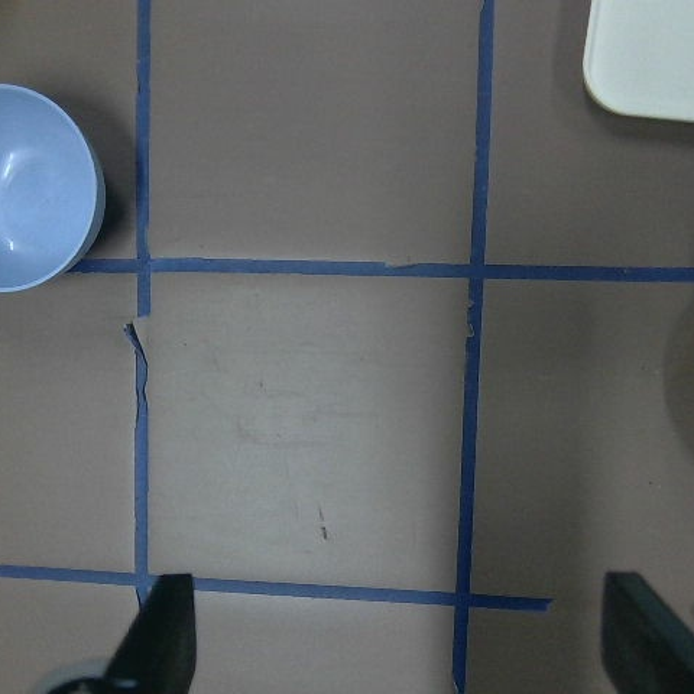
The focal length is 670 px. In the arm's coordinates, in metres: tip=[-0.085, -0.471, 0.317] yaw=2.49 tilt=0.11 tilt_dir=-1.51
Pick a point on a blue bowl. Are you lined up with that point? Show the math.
Blue bowl: pixel (5, 191)
Going straight down, the gripper lands at: (395, 416)
Gap right in the image ≈ -0.277 m
Gap up in the image ≈ 0.169 m
Image right, in the arm's axes = (cos(yaw), sin(yaw)) = (cos(2.49), sin(2.49)) = (-0.795, 0.606)
Image up, in the arm's axes = (-sin(yaw), cos(yaw)) = (-0.606, -0.795)
Move = gap right × image right + gap up × image up = -0.277 × (-0.795, 0.606) + 0.169 × (-0.606, -0.795) = (0.118, -0.302) m
Target = tip + move = (-0.085, -0.471) + (0.118, -0.302) = (0.033, -0.773) m
Length of the move = √(0.118² + (-0.302)²) = 0.324 m
Lined up (within 0.02 m)? 0.324 ≥ 0.02, so no
